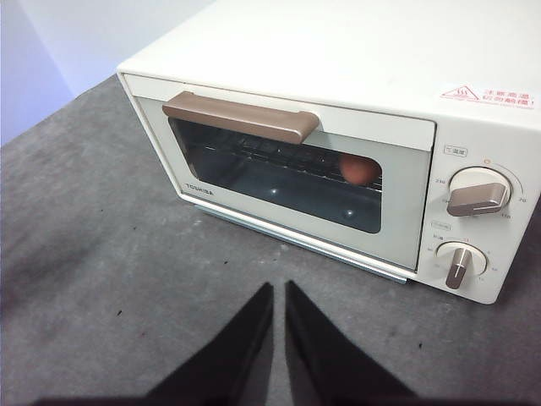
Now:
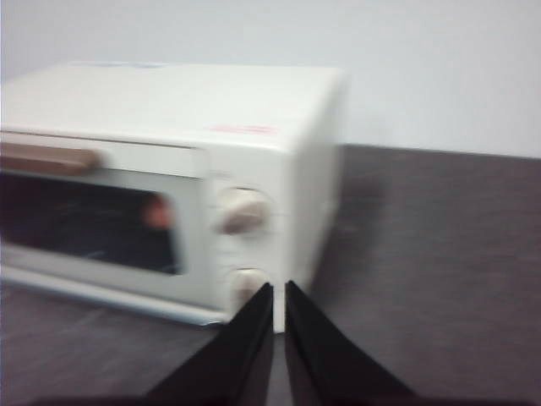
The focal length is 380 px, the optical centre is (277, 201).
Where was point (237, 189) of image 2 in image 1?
[476, 168]
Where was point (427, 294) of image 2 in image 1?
out of view
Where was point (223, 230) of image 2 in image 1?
[454, 211]
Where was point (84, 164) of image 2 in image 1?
[307, 133]
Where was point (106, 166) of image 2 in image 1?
[322, 130]
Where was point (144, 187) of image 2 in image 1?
[360, 153]
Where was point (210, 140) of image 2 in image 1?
[457, 114]
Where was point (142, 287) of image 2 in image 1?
[333, 235]
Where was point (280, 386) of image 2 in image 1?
[477, 352]
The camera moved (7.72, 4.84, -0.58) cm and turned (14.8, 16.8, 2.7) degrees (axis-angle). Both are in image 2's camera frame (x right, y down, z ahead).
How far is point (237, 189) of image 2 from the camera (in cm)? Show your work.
Same point in image 1: (476, 168)
Lens distortion: small
With the camera's turn undone = (476, 168) rotated by (-14.8, -16.8, -2.7) degrees = (351, 260)
Disparity in x = 351 − 237 = 114 px
Pixels from centre = 351 − 277 = 74 px
Depth = (focal length × move right − pixels from centre × move ahead) ÷ disparity = (380 × 7.72 − 74 × (-0.58)) ÷ 114 = (2933.6 − (-42.92)) ÷ 114 = 2976.52 ÷ 114 = 26.1 cm
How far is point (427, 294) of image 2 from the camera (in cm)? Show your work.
Same point in image 1: out of view, so can't triangulate
Estimated depth ≈ 39.5 cm
